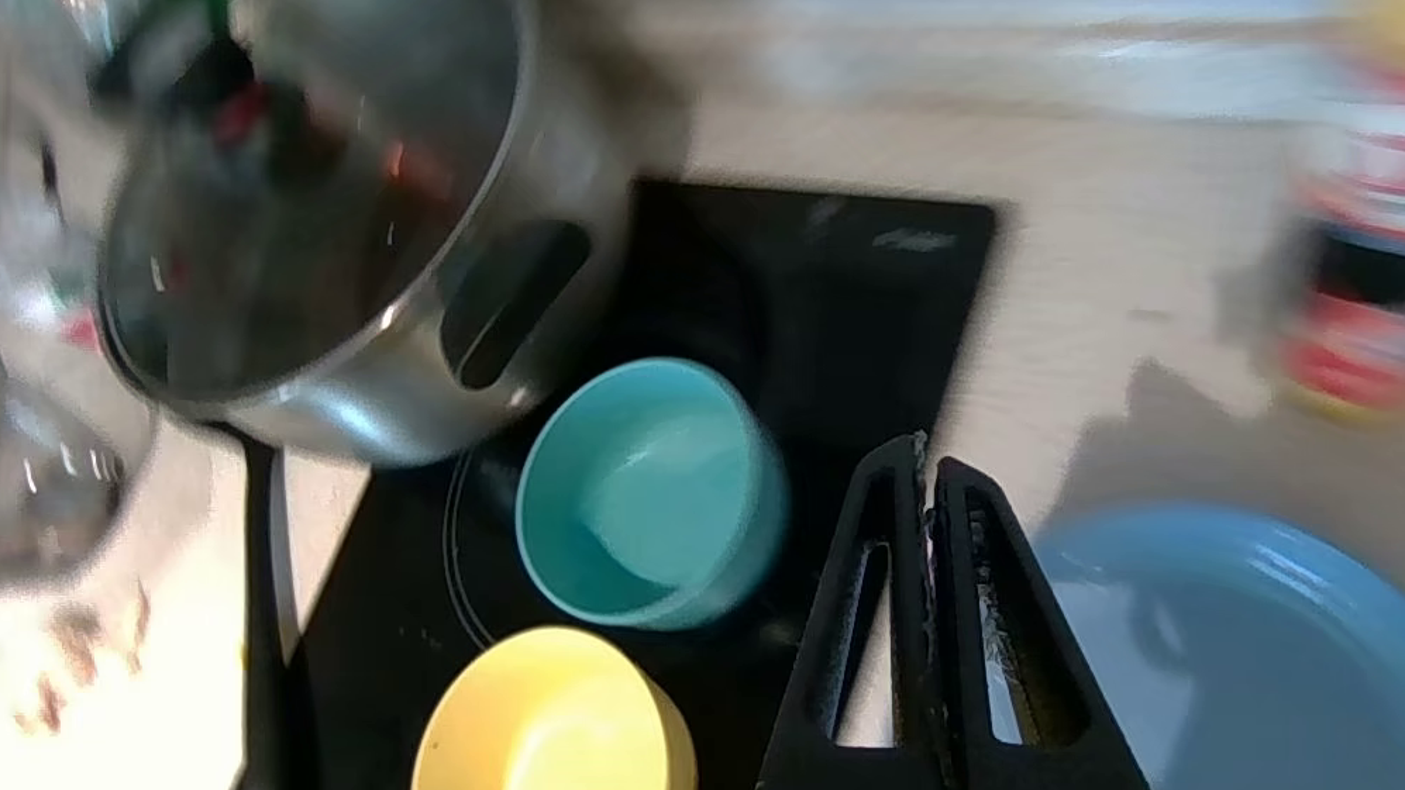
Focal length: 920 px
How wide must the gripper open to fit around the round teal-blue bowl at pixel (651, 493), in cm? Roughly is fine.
It's about 12 cm across.
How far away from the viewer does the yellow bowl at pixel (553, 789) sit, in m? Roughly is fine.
About 0.40 m from the camera.
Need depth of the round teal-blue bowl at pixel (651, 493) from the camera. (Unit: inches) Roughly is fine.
That's 16 in.
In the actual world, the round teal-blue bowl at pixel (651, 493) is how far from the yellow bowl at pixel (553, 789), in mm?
Best guess: 136 mm.
